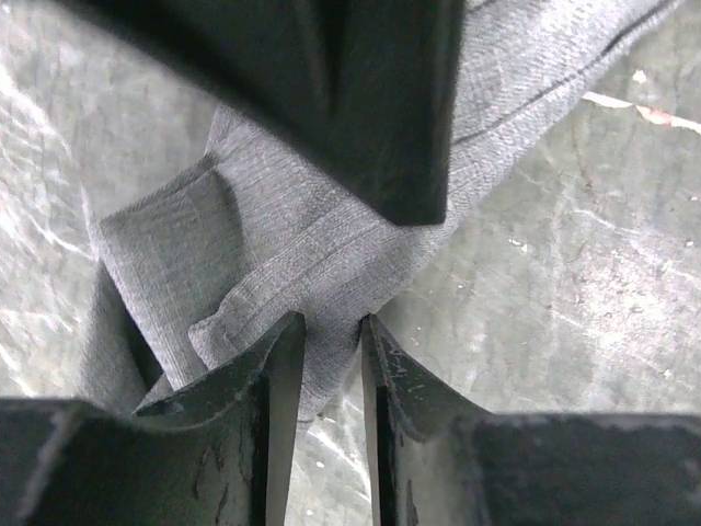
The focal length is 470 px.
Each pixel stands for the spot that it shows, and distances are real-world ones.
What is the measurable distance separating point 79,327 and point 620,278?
20.7cm

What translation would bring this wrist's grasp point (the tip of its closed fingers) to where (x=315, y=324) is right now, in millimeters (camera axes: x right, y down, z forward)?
(-5, 2, 8)

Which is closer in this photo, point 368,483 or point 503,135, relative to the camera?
point 503,135

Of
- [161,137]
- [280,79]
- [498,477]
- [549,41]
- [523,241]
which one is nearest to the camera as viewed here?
[498,477]

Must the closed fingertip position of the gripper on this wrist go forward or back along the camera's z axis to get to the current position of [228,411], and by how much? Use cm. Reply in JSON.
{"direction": "back", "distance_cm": 7.5}

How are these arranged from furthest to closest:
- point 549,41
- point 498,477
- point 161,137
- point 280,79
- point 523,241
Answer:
point 161,137
point 523,241
point 549,41
point 280,79
point 498,477

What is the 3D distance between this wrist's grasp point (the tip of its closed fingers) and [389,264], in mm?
26

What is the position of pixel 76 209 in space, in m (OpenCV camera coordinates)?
(-0.109, -0.021, 0.187)

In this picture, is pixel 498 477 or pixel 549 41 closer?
pixel 498 477

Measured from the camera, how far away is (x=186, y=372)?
0.506 feet

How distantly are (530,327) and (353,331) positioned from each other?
0.194 ft

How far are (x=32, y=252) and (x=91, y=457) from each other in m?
0.199

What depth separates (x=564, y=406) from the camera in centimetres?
16.0

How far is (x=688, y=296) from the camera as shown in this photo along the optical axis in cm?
14.5

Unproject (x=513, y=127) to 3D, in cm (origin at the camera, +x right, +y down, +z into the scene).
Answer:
(4.8, -4.0, 13.8)

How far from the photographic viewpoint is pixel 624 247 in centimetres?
14.6

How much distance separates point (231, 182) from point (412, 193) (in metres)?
0.082

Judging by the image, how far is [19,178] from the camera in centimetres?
19.0

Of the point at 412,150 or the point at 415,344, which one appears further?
the point at 415,344

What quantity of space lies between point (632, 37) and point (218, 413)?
14.4cm

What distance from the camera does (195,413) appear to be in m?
0.072

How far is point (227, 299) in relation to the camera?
0.517 feet

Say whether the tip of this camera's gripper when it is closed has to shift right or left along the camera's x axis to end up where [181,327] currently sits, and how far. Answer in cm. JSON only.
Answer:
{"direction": "left", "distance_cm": 4.8}

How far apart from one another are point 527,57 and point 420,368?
9.3 centimetres

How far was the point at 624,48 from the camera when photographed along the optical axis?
0.132 meters

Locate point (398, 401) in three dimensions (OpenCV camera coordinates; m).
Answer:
(0.008, 0.023, 0.079)

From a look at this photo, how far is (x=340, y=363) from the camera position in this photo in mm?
165
